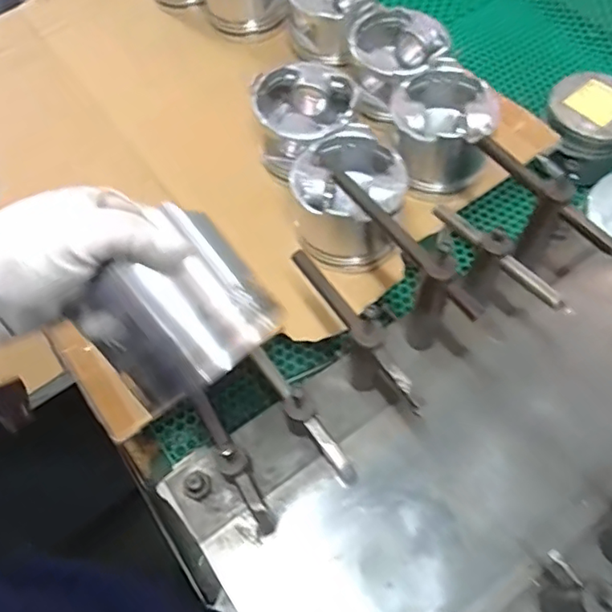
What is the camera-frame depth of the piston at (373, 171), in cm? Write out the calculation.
Edge pixels: (354, 123), (354, 271)
Physical size parallel to the image plane ≈ 13.9 cm
Size in the image = 271 - 123 = 148 px
Focal length ≈ 550 px
Depth = focal length · physical size / size in the image = 550 · 13.9 / 148 = 51.7 cm
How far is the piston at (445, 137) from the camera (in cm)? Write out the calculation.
Edge pixels: (445, 65), (445, 194)
Physical size parallel to the image plane ≈ 12.9 cm
Size in the image = 194 - 65 = 129 px
Depth = focal length · physical size / size in the image = 550 · 12.9 / 129 = 55.0 cm
